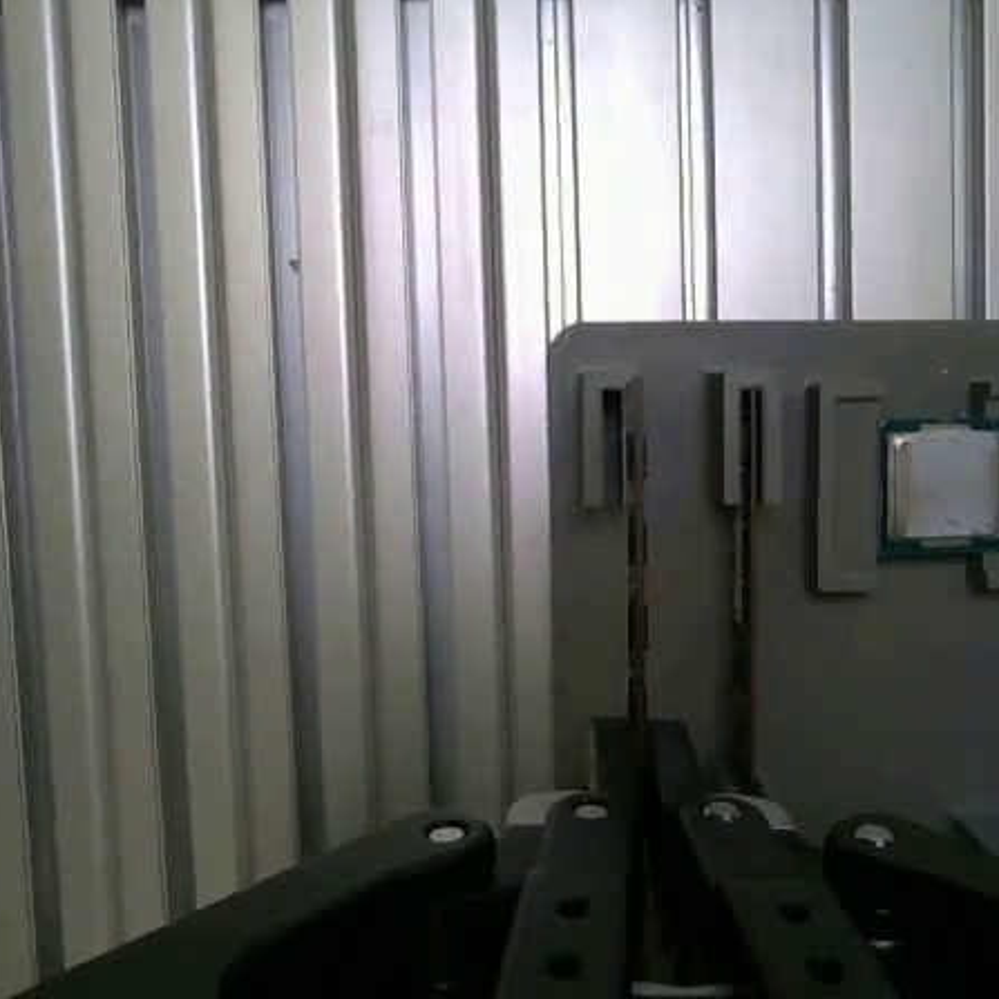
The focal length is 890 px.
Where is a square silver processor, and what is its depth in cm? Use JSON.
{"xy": [942, 468], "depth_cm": 23.6}
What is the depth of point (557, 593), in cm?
24.9
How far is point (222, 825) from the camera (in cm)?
25.8
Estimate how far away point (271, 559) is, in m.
0.254
